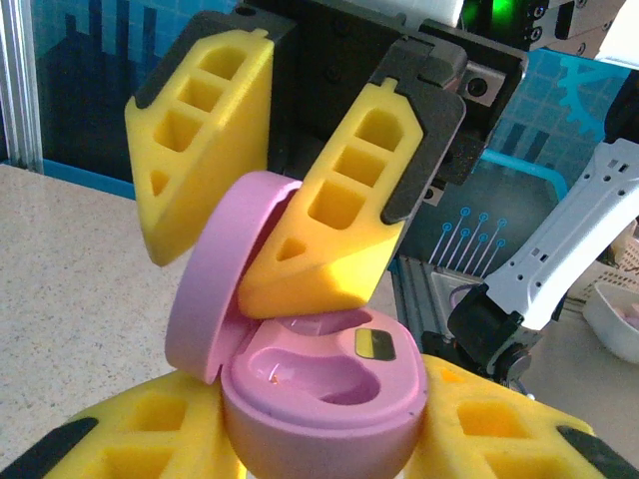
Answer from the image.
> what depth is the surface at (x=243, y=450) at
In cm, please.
6.4 cm
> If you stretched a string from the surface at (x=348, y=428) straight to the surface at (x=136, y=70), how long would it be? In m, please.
0.722 m
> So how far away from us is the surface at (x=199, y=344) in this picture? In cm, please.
6.3 cm
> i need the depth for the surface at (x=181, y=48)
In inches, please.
4.1 in
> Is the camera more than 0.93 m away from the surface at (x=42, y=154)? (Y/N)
N
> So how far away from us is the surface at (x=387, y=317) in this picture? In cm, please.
8.9 cm
